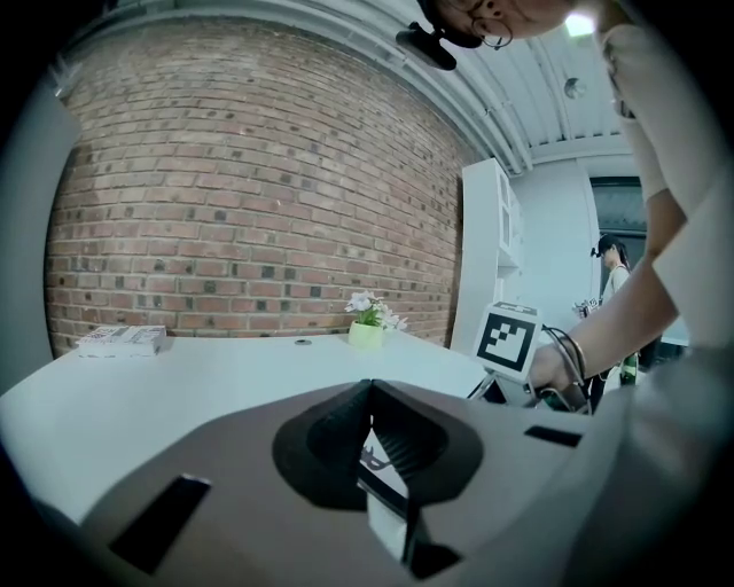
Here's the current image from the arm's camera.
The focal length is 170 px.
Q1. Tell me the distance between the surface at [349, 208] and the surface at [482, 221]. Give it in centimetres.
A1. Estimated: 88.0 centimeters.

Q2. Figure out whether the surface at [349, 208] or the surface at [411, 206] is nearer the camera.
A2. That would be the surface at [349, 208].

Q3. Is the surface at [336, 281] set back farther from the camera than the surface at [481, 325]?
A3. yes

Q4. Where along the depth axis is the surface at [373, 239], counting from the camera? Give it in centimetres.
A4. Around 76.9 centimeters.

